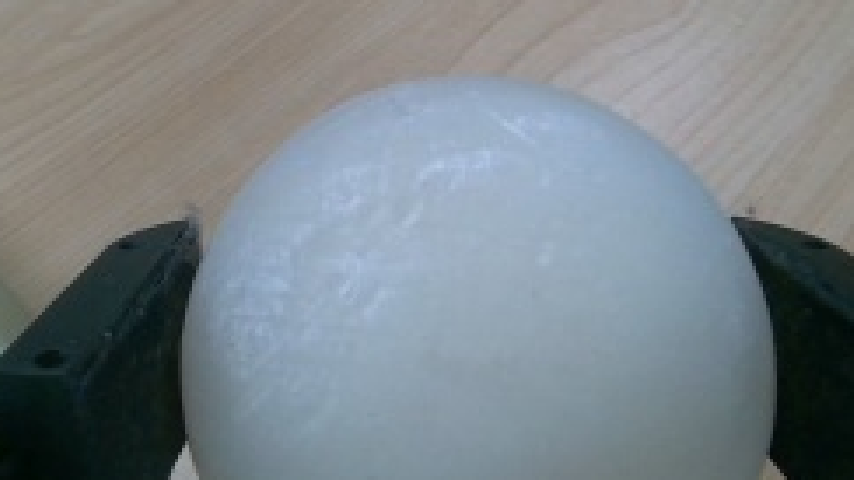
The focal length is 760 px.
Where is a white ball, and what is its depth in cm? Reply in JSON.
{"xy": [481, 338], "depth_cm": 6.9}
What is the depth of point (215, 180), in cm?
22.2
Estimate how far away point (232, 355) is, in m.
0.07
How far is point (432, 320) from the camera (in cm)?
7.0
